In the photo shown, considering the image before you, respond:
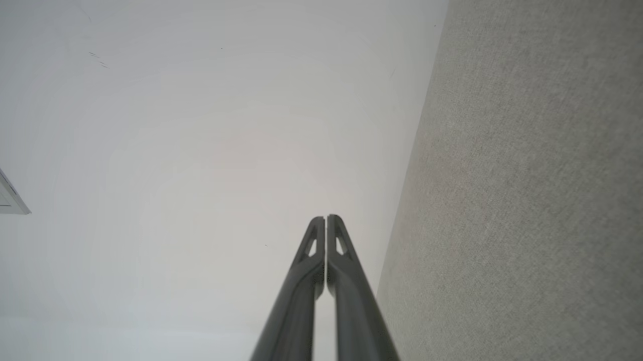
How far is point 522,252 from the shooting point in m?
0.16

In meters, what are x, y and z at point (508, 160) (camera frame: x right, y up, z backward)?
(0.138, 0.015, -0.180)

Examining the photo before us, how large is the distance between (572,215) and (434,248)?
6.57 inches

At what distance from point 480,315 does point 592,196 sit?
13.4cm

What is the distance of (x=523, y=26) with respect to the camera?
0.17 m

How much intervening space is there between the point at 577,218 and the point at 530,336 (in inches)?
3.39

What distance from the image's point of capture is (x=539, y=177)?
0.15 metres

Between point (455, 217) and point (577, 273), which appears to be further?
point (455, 217)

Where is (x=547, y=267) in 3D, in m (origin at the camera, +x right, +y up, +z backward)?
(0.138, -0.054, -0.146)

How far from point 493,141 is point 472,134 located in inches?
1.21

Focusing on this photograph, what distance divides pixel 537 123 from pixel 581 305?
109mm

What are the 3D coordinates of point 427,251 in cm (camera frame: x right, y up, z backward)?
(13.2, -8.9, -30.6)

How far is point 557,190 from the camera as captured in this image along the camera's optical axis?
0.14 metres

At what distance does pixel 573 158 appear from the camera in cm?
13.2

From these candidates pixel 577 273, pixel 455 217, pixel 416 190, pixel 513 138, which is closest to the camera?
pixel 577 273

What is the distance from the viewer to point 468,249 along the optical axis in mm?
223

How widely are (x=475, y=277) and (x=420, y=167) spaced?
0.561 ft

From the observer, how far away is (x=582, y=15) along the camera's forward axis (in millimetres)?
126

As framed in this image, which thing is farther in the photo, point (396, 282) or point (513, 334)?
point (396, 282)

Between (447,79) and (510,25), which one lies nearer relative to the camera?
(510,25)

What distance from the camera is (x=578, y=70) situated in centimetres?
12.9

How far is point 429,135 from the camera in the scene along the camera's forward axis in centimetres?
32.5

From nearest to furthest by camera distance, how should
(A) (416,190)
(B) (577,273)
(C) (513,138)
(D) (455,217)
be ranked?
1. (B) (577,273)
2. (C) (513,138)
3. (D) (455,217)
4. (A) (416,190)
